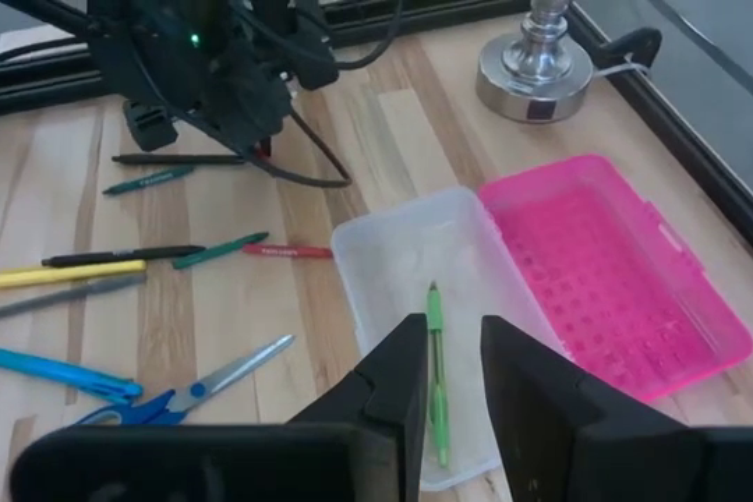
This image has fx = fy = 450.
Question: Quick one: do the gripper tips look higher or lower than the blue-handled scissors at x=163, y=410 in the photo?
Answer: The gripper tips are higher in the photo.

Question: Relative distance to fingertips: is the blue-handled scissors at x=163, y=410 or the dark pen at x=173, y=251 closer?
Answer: Looks like the blue-handled scissors.

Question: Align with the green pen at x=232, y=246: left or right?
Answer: Hmm, left.

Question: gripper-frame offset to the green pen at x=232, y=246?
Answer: In the end effector's own frame, reaching the green pen at x=232, y=246 takes a move of 17.4 cm to the left, 8.1 cm down and 29.2 cm forward.

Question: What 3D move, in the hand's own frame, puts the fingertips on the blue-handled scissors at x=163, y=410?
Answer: Shift 19.4 cm to the left, 16.8 cm down and 17.4 cm forward.

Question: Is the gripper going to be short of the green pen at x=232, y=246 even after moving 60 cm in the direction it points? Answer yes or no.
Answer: no

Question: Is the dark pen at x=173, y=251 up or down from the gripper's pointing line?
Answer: To aim directly at the dark pen at x=173, y=251, the end effector must shift, in its own frame, down.

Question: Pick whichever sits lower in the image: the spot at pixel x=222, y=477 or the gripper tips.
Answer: In the image, the spot at pixel x=222, y=477 appears lower than the gripper tips.

